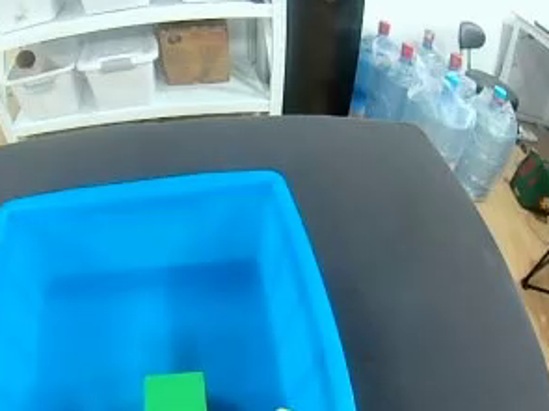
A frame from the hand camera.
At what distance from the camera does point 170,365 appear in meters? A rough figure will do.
About 0.2 metres.
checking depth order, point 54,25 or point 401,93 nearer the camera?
Point 54,25.
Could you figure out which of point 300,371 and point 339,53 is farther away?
Point 339,53.
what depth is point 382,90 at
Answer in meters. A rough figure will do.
About 1.5 metres.
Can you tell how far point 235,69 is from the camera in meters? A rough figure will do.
About 1.7 metres.
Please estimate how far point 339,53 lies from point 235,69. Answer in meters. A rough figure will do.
About 0.5 metres.
